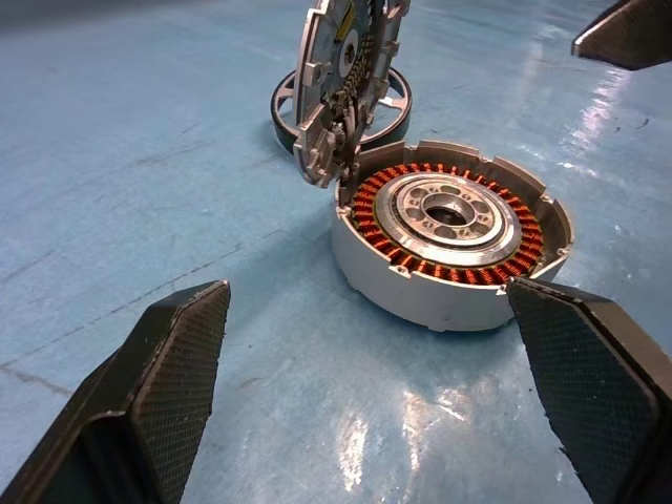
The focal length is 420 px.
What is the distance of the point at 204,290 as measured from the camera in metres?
0.092

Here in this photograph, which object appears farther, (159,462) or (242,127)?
(242,127)

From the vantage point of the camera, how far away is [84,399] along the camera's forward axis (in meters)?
0.060

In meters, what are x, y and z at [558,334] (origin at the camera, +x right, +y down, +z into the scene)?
(0.045, 0.016, 0.083)

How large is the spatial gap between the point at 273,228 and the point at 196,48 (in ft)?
0.813

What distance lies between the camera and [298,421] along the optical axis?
0.429ft

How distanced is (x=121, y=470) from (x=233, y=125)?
239mm

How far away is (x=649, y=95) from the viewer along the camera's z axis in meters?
0.365

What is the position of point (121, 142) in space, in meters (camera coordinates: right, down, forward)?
(-0.126, -0.067, 0.242)

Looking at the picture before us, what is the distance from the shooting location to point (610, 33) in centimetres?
14.4

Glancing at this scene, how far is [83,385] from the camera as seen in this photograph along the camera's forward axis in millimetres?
63

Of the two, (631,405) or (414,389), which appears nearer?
(631,405)

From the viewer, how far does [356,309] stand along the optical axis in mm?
166

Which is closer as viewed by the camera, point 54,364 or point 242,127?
point 54,364

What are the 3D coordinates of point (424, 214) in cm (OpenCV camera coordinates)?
(3.6, -1.7, 16.8)

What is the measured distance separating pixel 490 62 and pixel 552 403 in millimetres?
394

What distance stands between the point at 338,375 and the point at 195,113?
0.692ft

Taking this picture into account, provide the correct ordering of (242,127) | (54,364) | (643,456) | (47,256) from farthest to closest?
(242,127) > (47,256) > (54,364) > (643,456)

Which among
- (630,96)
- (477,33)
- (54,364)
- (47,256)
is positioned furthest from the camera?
(477,33)

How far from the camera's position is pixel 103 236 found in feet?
0.604

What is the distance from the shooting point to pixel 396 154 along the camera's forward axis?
7.85 inches

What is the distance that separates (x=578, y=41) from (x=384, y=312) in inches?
4.75

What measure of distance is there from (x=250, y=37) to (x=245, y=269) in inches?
11.92
